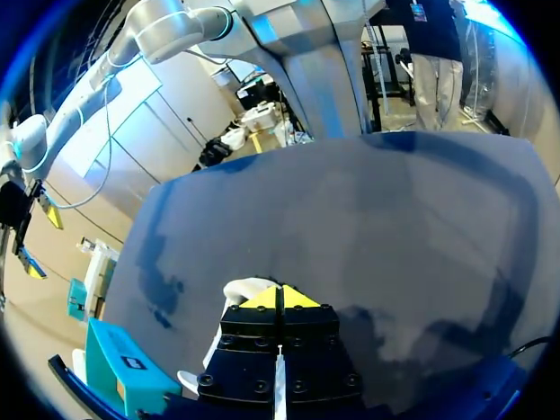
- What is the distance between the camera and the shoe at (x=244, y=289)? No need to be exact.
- 0.18 meters, roughly.
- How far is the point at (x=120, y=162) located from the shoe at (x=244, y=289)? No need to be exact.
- Best guess: 2.11 meters.
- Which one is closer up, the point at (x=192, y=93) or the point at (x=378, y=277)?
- The nearer one is the point at (x=378, y=277).
